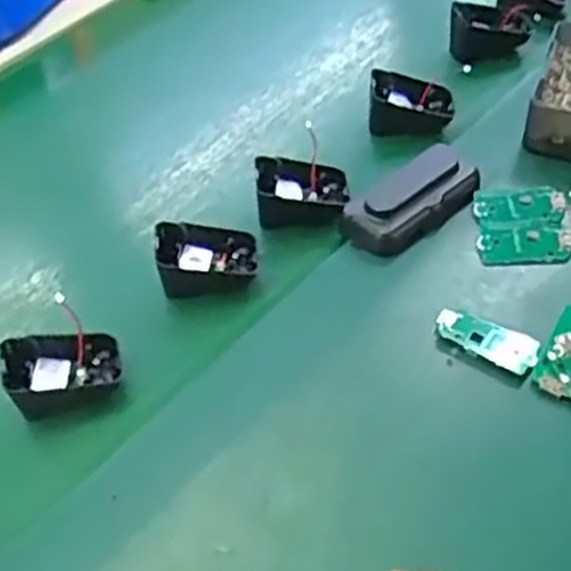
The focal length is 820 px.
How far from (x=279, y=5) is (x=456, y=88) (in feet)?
0.970

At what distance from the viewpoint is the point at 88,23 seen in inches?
33.17

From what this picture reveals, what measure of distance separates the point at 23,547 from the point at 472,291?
0.318m

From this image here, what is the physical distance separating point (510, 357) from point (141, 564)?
0.250 m

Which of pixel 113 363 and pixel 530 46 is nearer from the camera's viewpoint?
pixel 113 363

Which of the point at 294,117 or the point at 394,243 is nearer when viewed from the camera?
the point at 394,243

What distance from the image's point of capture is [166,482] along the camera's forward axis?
1.535ft

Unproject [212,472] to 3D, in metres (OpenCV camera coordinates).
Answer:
(-0.042, 0.109, 0.476)

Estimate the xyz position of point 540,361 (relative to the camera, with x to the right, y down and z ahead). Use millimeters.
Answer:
(156, 47, 498)

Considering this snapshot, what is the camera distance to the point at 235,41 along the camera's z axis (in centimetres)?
84.1

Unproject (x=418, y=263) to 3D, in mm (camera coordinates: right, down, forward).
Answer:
(92, -15, 566)

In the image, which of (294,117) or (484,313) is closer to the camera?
(484,313)

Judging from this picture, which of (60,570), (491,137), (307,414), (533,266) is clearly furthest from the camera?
(491,137)

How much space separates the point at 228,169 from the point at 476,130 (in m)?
0.210

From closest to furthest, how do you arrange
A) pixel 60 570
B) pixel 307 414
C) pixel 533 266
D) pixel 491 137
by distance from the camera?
pixel 60 570 → pixel 307 414 → pixel 533 266 → pixel 491 137

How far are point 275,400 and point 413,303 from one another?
116mm

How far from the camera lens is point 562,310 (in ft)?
1.703

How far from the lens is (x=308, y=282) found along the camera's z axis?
581mm

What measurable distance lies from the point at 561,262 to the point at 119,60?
1.632ft

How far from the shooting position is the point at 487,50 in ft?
2.437

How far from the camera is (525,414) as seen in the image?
0.484 m

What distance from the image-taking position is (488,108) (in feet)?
2.262

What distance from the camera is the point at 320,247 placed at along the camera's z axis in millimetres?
596
